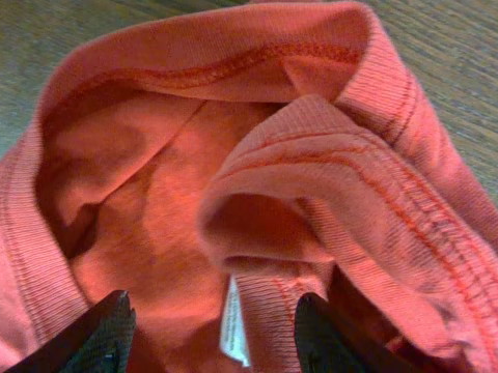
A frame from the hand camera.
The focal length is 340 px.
1. Looking at this wrist-camera photo, should the end effector go up or down to be pointed right at the ribbed collar near [194, 72]?
up
2. Going 3 centimetres along the direction the fingers point: short of the ribbed collar near [194, 72] still?
yes
